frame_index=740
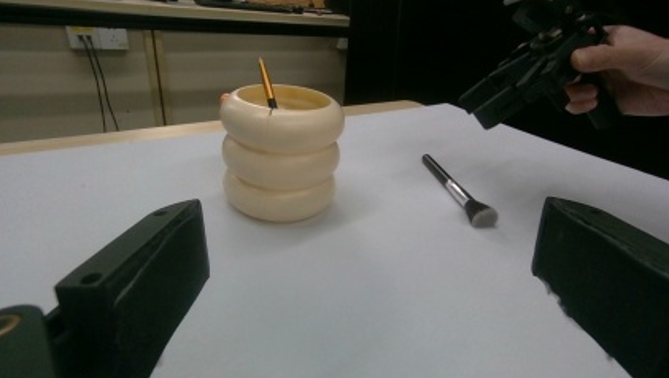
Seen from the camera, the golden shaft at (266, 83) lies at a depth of 0.31 m.
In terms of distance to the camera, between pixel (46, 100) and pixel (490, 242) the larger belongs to pixel (46, 100).
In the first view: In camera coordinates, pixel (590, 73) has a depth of 0.32 m.
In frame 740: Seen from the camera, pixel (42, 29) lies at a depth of 1.07 m.
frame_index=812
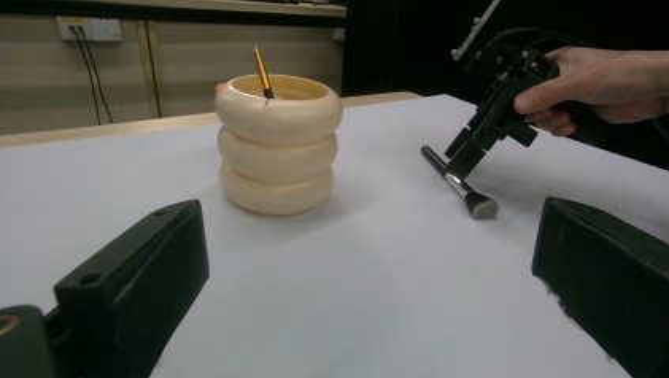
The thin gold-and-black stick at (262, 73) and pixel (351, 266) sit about 0.18 m from each other.
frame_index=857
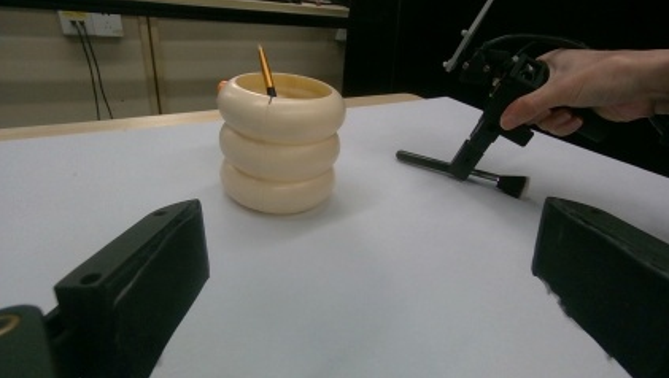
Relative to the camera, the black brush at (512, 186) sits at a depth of 0.37 m.
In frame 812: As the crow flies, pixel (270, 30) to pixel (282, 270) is 1.59 m.
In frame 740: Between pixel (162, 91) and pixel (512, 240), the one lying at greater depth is pixel (162, 91).
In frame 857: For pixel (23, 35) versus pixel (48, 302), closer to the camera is pixel (48, 302).
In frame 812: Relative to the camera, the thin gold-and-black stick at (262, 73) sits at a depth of 0.30 m.
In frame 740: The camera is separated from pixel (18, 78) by 1.08 m.
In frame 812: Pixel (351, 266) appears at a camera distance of 0.25 m.
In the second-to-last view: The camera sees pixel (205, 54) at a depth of 1.46 m.
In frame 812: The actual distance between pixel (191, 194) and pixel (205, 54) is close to 1.35 m.
